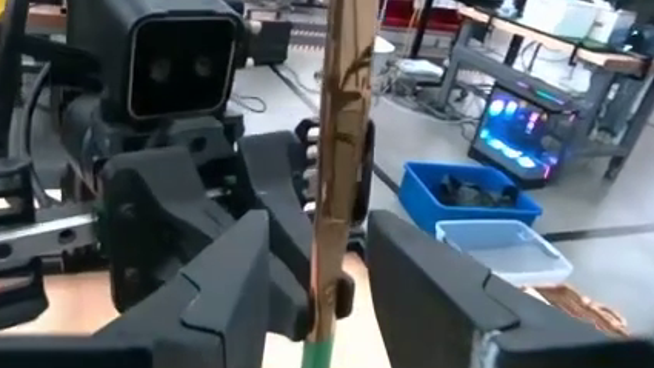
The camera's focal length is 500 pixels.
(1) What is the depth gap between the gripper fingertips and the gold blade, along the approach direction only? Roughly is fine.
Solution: 1 centimetre
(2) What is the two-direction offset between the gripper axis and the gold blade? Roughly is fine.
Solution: right 0 centimetres, then up 2 centimetres
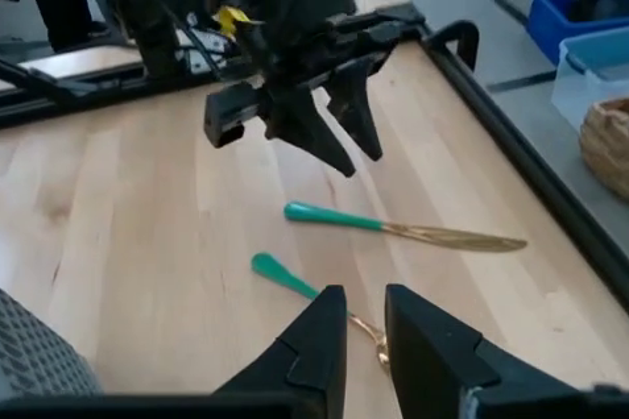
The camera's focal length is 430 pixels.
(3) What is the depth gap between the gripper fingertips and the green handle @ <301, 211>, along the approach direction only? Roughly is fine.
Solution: 32 centimetres
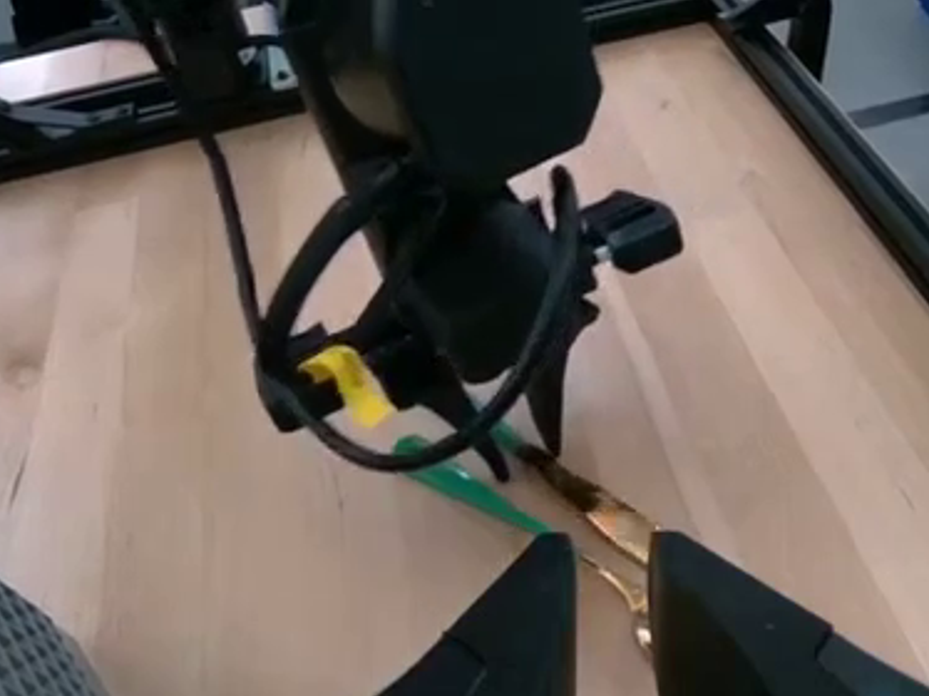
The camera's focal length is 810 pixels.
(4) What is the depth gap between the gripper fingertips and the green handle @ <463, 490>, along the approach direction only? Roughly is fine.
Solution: 25 centimetres
